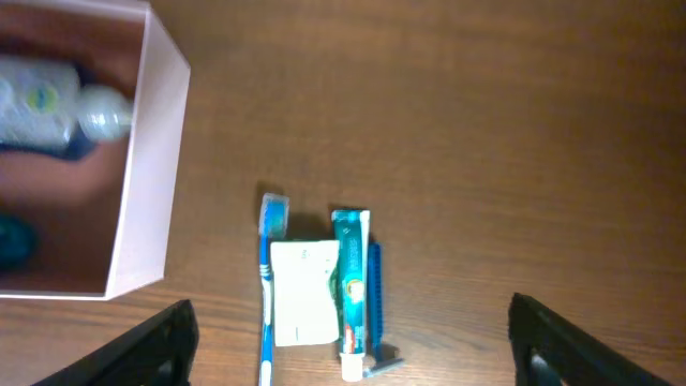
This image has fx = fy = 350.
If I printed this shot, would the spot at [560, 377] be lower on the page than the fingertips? Yes.
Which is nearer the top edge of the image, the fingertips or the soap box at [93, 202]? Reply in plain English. The soap box at [93, 202] is nearer the top of the image than the fingertips.
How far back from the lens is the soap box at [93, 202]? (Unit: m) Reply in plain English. Depth: 0.296 meters.
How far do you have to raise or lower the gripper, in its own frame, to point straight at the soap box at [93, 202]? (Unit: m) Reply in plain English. It's 0.060 meters down.
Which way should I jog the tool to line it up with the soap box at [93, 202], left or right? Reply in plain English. Should be left.
